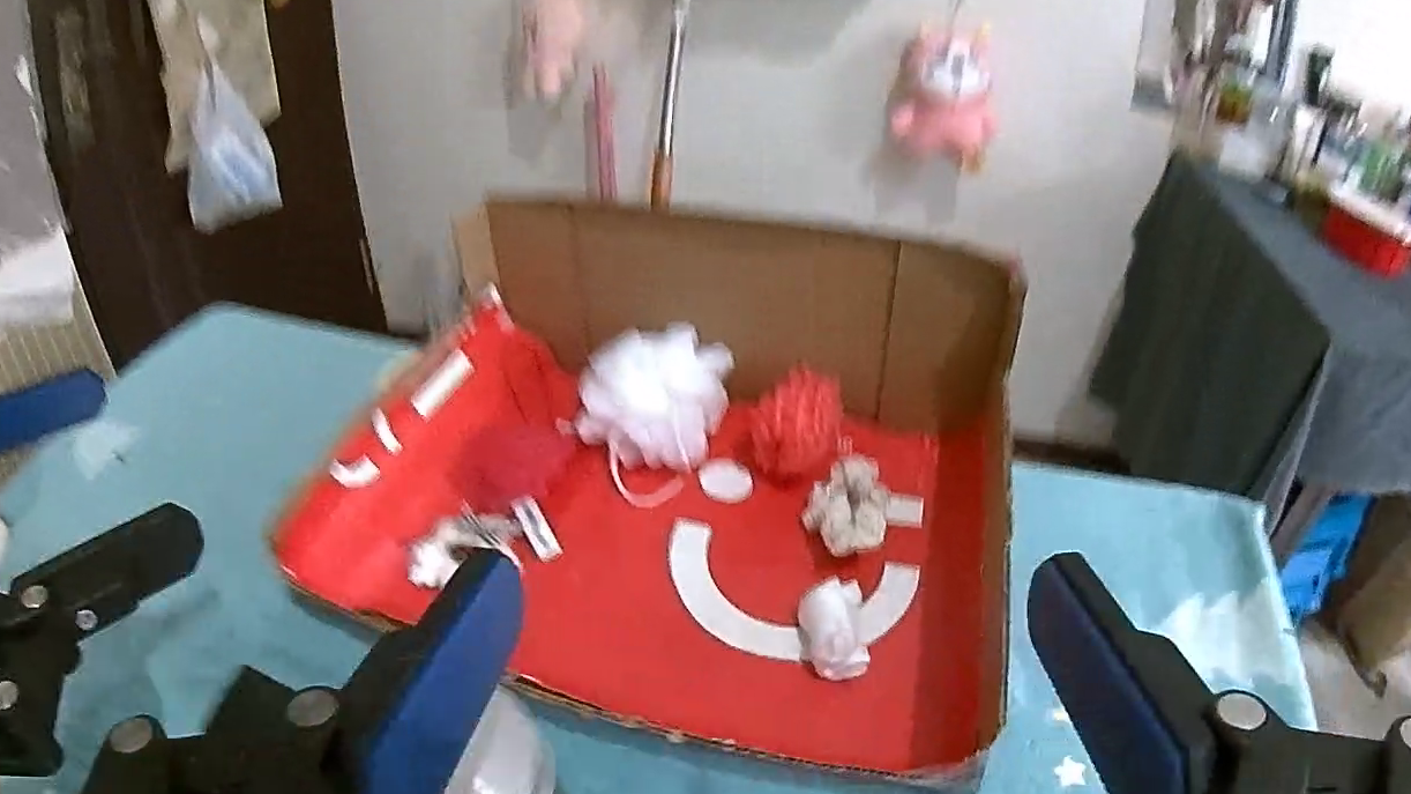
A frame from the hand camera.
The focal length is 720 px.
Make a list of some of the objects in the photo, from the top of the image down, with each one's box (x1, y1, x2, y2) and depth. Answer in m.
1. pink plush toy: [889, 27, 998, 172]; 1.082 m
2. white plastic bag: [187, 64, 282, 232]; 1.042 m
3. red cardboard box: [274, 200, 1024, 788]; 0.431 m
4. crumpled white tissue: [576, 325, 732, 473]; 0.415 m
5. red mesh bath sponge: [749, 366, 843, 481]; 0.399 m
6. crumpled white plastic: [408, 513, 522, 589]; 0.341 m
7. crumpled white plastic: [798, 579, 871, 681]; 0.310 m

